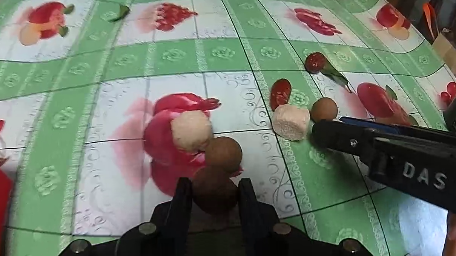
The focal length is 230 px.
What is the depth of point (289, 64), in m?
0.223
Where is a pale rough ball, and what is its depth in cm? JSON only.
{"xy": [192, 131], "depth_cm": 14.3}
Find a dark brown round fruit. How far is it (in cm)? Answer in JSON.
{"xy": [215, 190], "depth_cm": 11.1}
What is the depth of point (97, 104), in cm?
17.5
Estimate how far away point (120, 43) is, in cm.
23.3
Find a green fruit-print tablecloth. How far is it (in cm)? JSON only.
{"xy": [97, 104], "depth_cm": 17.6}
